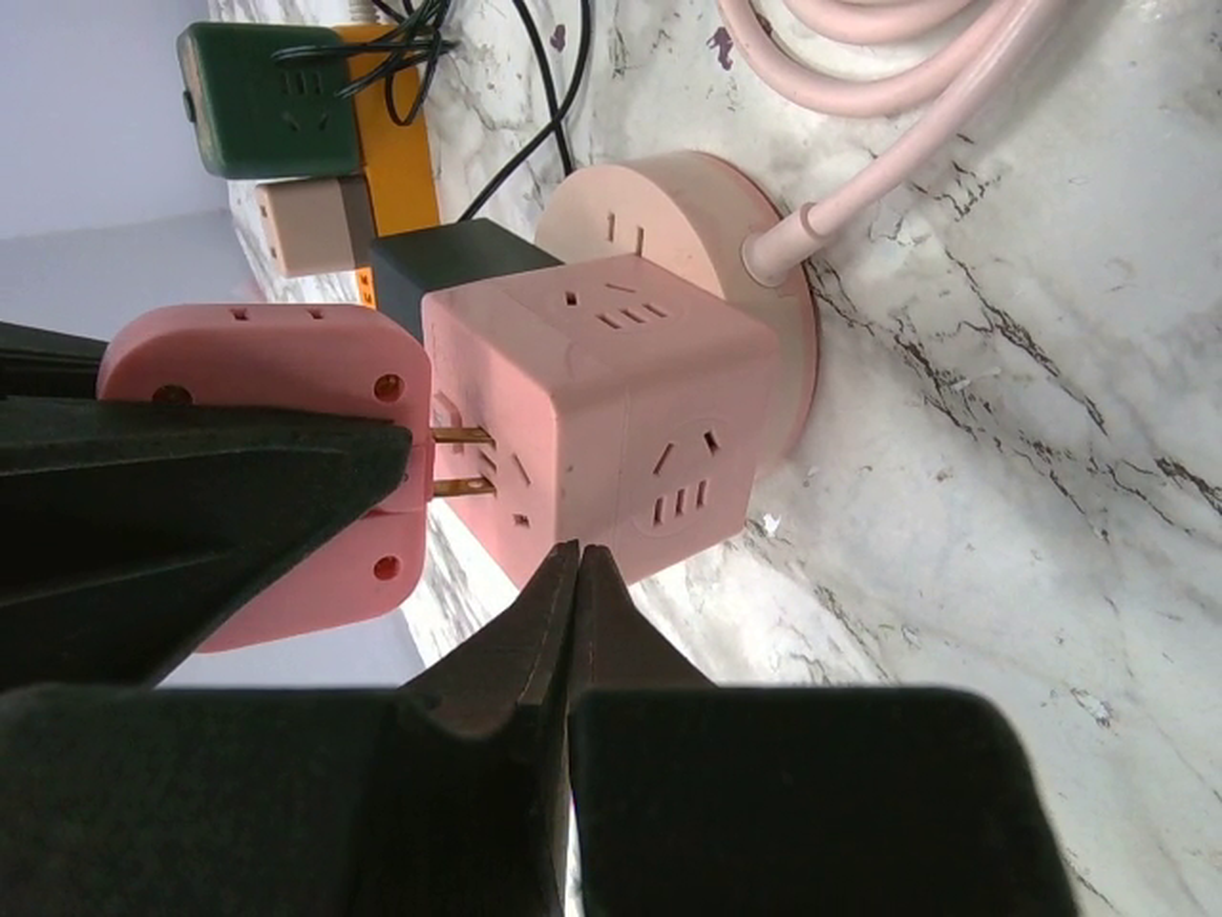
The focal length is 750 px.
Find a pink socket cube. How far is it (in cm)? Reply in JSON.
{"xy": [617, 383], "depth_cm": 14.2}
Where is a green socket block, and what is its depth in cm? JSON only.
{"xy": [270, 119], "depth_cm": 30.1}
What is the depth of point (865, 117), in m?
0.162
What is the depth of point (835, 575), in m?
0.213
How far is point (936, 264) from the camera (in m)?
0.159
